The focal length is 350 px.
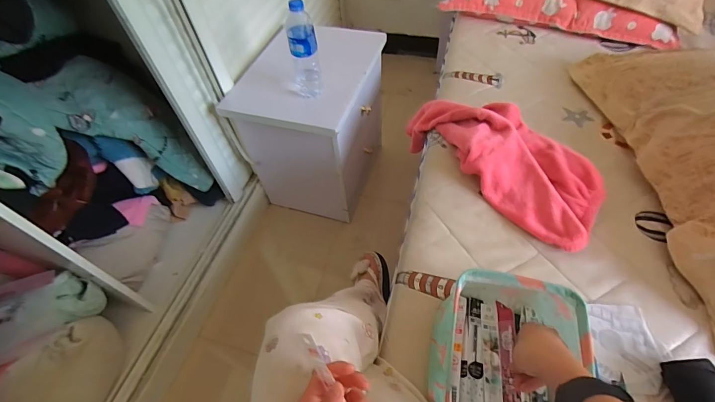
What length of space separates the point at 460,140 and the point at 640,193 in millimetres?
351

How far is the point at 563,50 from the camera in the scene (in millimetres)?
981

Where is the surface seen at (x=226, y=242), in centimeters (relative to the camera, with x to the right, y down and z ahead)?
(-39.9, 12.3, 105.8)

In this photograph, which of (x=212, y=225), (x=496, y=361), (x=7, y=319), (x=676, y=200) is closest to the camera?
(x=496, y=361)

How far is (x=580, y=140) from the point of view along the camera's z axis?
791 millimetres

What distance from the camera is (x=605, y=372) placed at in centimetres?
50.8

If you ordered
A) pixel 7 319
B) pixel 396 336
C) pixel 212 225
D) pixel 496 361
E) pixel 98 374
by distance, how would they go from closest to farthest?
pixel 496 361 → pixel 396 336 → pixel 7 319 → pixel 98 374 → pixel 212 225

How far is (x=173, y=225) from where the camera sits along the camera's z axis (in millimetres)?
1084

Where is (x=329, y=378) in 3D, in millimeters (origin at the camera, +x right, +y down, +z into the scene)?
(-27, 170, 339)

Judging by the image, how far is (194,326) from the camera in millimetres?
968

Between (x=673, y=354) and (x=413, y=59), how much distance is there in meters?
1.548

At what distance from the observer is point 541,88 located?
35.16 inches

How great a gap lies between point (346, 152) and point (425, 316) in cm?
54.1

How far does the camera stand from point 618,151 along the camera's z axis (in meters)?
0.752

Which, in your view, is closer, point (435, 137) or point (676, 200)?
point (676, 200)

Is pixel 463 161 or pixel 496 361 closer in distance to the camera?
pixel 496 361

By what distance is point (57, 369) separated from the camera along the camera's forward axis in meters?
0.704

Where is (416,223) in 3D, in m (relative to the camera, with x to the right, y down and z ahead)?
(0.112, 0.042, 0.677)

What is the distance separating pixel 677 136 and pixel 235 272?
1148 millimetres

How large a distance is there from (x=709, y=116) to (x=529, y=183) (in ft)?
1.060

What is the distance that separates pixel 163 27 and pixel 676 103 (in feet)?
3.489

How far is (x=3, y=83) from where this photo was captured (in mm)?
681

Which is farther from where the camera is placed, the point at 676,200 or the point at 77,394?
the point at 77,394
